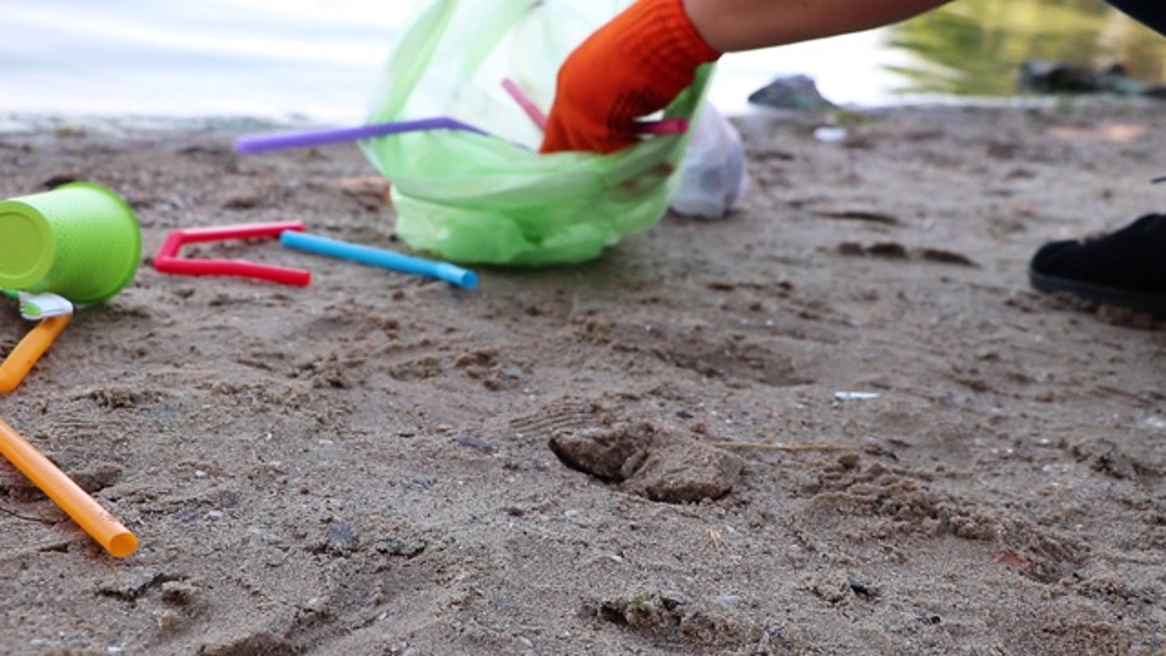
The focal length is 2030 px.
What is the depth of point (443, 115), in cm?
158.1
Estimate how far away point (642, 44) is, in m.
1.405
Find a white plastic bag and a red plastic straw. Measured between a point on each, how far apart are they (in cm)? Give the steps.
White plastic bag: pixel (711, 168), depth ~ 174.3 cm
Red plastic straw: pixel (223, 265), depth ~ 144.9 cm
Difference across the image ~ 37.9 cm
Depth difference = 174.3 - 144.9 = 29.4 cm
Straight-line distance = sqrt(difference across the image**2 + depth difference**2) = sqrt(37.9**2 + 29.4**2) = 48.0 cm
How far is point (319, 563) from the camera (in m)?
1.109
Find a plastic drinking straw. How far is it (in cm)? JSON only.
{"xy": [347, 133], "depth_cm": 155.8}
